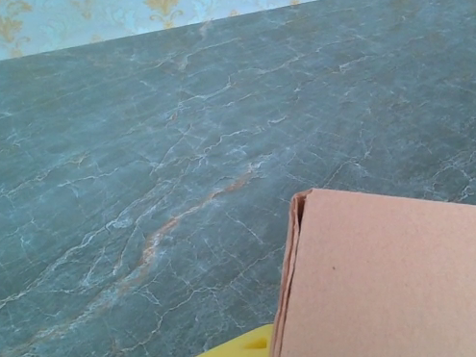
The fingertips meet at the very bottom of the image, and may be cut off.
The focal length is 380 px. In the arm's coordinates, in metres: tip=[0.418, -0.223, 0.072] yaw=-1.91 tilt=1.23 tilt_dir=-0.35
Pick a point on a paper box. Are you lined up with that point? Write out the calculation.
Paper box: at (456, 316)
Going straight down, the gripper lands at: (301, 345)
Gap right in the image ≈ 0.023 m
Gap up in the image ≈ -0.013 m, after correcting for the viewing angle (in raw pixels, the point is above the landing spot)
Image right, in the arm's axes = (cos(yaw), sin(yaw)) = (cos(-1.91), sin(-1.91)) = (-0.333, -0.943)
Image up, in the arm's axes = (-sin(yaw), cos(yaw)) = (0.943, -0.333)
Move = gap right × image right + gap up × image up = 0.023 × (-0.333, -0.943) + (-0.013) × (0.943, -0.333) = (-0.020, -0.017) m
New position = tip + move = (0.418, -0.223) + (-0.020, -0.017) = (0.398, -0.240) m
Length of the move = √((-0.020)² + (-0.017)²) = 0.026 m
Lined up (within 0.02 m)? 0.026 ≥ 0.02, so no
